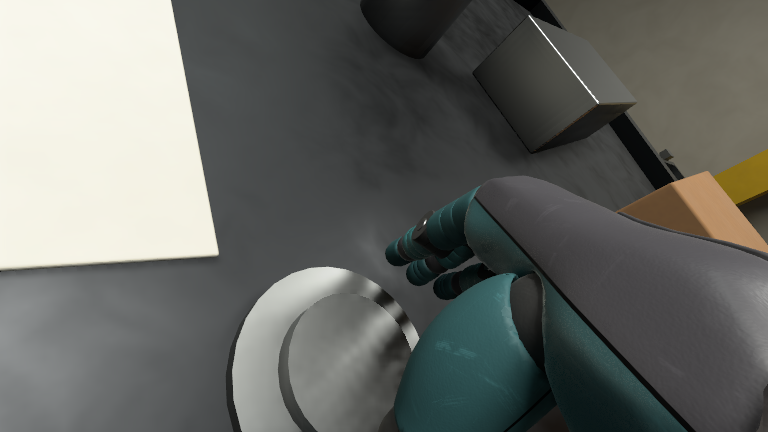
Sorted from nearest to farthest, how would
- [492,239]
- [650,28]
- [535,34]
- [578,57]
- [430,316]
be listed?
1. [492,239]
2. [430,316]
3. [535,34]
4. [578,57]
5. [650,28]

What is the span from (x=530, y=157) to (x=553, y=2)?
5.94m

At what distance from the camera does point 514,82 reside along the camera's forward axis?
1.514 ft

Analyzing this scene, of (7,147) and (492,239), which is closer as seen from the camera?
(492,239)

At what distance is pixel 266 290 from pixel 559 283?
0.462 feet

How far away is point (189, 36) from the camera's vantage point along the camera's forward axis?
235 mm

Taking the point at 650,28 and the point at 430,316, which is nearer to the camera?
the point at 430,316

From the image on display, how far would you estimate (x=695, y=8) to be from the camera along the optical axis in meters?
4.11

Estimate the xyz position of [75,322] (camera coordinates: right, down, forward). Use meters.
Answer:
(-0.106, 0.036, 0.133)

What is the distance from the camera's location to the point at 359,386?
0.16 meters

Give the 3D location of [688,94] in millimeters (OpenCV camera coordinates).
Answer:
(3255, -1299, 4156)

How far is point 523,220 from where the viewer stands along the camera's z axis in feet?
0.31

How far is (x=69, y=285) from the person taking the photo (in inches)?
5.41

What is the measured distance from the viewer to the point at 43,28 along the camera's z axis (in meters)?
0.18

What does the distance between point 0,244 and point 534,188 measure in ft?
0.56

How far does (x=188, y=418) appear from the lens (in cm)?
13.8

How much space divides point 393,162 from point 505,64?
0.26m

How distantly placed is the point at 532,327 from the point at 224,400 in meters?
0.12

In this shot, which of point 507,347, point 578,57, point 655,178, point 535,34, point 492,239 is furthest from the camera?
point 655,178

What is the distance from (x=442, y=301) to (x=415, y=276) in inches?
1.97

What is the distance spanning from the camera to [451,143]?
14.32 inches

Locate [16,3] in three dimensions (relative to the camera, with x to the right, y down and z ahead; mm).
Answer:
(-167, -97, 177)
